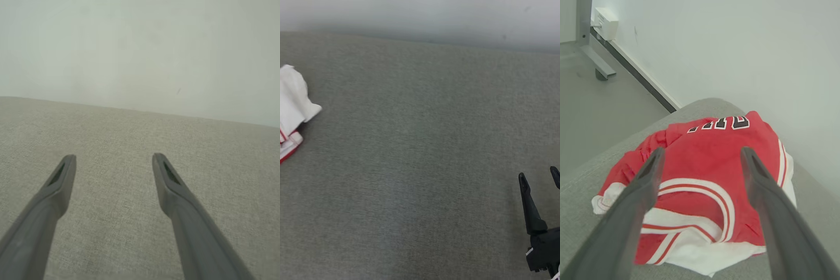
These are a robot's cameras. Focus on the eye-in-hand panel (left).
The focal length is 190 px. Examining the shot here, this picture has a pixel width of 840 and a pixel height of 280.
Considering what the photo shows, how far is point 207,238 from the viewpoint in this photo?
6.4 centimetres

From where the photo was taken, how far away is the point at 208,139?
28.6cm

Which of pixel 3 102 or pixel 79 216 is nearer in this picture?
pixel 79 216

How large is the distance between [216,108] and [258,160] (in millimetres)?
289

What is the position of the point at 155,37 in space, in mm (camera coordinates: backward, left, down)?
(-473, -35, -242)

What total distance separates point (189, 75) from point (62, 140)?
355 millimetres

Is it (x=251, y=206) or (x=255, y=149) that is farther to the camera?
(x=255, y=149)

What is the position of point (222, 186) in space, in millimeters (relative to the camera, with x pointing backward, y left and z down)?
(-204, -85, 48)

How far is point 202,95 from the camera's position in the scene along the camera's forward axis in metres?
0.504

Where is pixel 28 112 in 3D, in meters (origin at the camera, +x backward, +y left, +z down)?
(-0.371, 0.225, -0.057)

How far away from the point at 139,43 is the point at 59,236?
471 mm

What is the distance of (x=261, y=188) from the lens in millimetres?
203

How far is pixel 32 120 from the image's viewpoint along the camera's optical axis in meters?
0.334

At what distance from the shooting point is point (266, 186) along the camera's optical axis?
20.5cm

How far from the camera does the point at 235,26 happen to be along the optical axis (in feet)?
1.384

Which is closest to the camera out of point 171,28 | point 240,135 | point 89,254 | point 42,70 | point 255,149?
point 89,254

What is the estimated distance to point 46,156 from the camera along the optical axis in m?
0.238

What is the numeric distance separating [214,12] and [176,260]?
46.7 cm

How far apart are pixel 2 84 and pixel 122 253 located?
31.45 inches

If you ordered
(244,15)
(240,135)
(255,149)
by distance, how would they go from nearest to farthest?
(255,149) < (240,135) < (244,15)

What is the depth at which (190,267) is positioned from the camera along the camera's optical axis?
6.2 cm

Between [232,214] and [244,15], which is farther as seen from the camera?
[244,15]

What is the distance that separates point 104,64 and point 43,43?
0.679 ft
